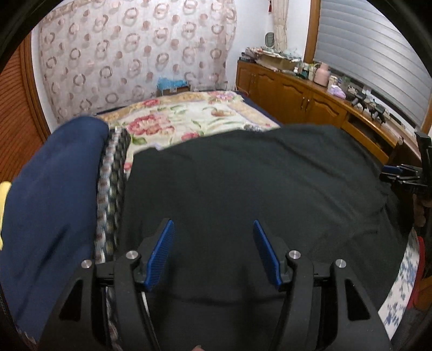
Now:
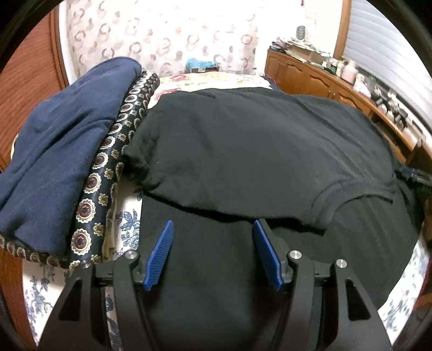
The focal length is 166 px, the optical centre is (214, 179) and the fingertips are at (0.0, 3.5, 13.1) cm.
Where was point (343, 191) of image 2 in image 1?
[329, 243]
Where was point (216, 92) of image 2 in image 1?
[194, 149]
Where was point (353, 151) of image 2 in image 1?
[338, 188]
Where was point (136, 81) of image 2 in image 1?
[106, 150]
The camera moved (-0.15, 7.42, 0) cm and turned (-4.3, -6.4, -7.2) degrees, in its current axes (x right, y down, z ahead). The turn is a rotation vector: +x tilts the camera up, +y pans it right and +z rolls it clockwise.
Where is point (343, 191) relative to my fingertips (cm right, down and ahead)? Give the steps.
Match in image 1: (329, 243)
Lens distortion: too large to triangulate
Depth ≈ 15.1 cm
Right of the camera ≈ 15.1 cm
Down from the camera ≈ 1.4 cm
From the fingertips = (right, down, depth) - fingertips = (15.1, 1.4, 15.1) - (0.0, 3.5, 13.1) = (15.1, -2.1, 2.0) cm
Between the fingers? no
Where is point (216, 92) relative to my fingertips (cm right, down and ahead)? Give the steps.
Match in image 1: (194, 149)
Lens distortion: too large to triangulate
Depth ≈ 24.9 cm
Right of the camera ≈ 0.4 cm
Down from the camera ≈ -14.5 cm
From the fingertips = (right, down, depth) - fingertips = (0.4, -14.5, 24.9) - (0.0, 3.5, 13.1) = (0.4, -18.0, 11.8) cm
Between the fingers? no
